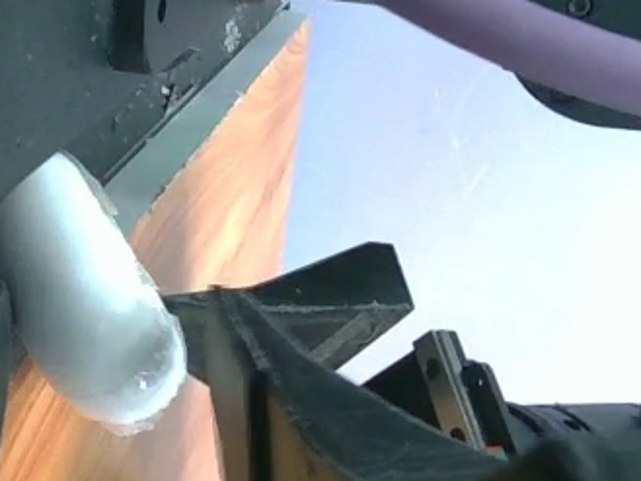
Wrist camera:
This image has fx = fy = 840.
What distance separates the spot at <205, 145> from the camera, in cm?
Maybe 29 centimetres.
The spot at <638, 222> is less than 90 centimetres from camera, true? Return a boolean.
True
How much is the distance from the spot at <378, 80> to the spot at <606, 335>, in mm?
About 241 millimetres, straight-line.
